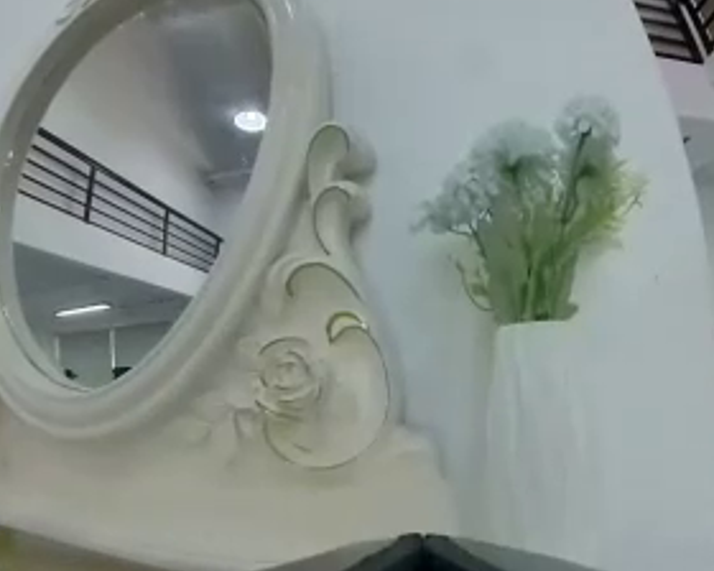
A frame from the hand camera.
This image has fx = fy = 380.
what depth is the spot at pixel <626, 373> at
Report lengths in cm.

30.5

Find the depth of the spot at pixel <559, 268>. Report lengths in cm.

21.5

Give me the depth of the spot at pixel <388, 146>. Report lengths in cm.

40.5

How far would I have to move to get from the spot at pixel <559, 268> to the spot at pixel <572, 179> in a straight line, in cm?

6.5

